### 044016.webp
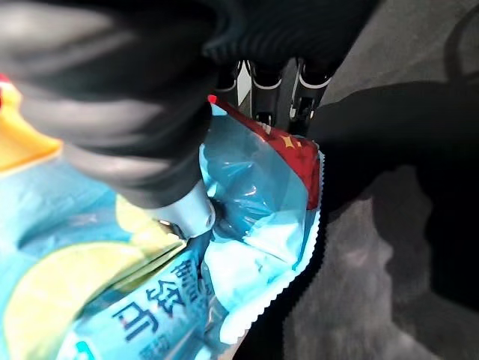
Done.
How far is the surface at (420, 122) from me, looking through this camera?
Approx. 13.4 cm.
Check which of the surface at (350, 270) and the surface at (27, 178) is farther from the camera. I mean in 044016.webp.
The surface at (350, 270).
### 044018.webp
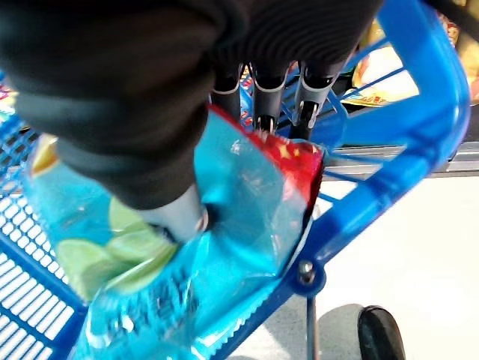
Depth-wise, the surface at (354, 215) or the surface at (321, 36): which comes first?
The surface at (321, 36).
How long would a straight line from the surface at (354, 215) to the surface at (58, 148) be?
Approx. 13.0 cm.
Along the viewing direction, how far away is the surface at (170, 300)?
Approx. 9.8 cm.
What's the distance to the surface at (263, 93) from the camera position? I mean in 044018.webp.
Approx. 13.3 cm.
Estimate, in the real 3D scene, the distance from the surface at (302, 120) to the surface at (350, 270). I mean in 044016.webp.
Approx. 8.6 cm.
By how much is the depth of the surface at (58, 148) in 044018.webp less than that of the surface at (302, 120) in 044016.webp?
7.4 cm.
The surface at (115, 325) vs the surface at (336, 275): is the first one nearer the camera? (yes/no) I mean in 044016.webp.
Yes.
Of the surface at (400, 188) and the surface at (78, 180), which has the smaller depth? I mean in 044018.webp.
The surface at (78, 180).
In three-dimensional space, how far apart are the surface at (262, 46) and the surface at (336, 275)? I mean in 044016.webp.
Approx. 11.8 cm.
